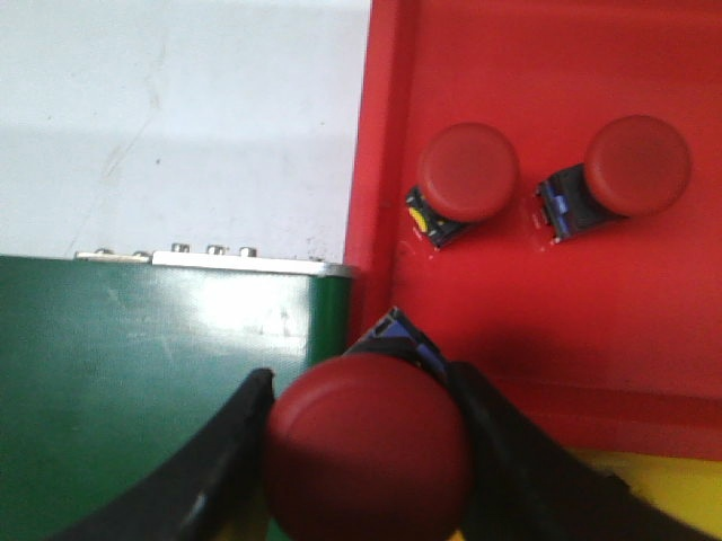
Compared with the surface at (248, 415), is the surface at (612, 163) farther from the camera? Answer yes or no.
Yes
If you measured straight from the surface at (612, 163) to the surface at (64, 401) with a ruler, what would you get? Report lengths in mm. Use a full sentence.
The distance from the surface at (612, 163) to the surface at (64, 401) is 222 millimetres.
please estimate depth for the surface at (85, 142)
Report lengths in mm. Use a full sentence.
The range from the camera to the surface at (85, 142) is 301 millimetres.
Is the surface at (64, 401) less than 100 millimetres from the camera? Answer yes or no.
No
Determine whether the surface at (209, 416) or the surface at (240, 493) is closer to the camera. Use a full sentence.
Of the surface at (209, 416) and the surface at (240, 493), the one in front from the camera's view is the surface at (240, 493).
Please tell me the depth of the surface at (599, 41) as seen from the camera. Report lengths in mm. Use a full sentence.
The depth of the surface at (599, 41) is 290 millimetres.
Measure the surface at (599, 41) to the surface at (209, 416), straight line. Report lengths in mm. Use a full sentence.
The 3D distance between the surface at (599, 41) and the surface at (209, 416) comes to 262 millimetres.
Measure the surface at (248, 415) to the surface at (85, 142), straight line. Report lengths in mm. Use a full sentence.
The direct distance between the surface at (248, 415) and the surface at (85, 142) works out to 261 millimetres.
